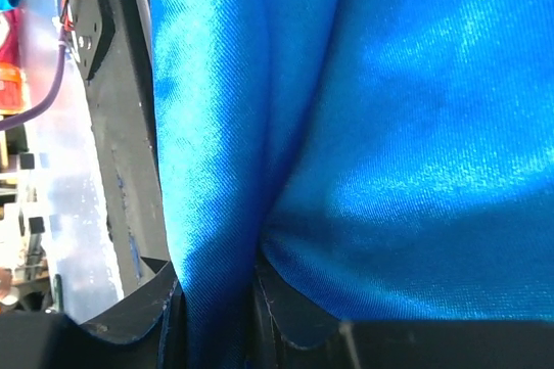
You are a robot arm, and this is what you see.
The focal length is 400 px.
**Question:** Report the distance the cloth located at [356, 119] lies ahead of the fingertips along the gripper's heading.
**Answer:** 0.7 centimetres

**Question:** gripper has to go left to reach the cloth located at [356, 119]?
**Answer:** No

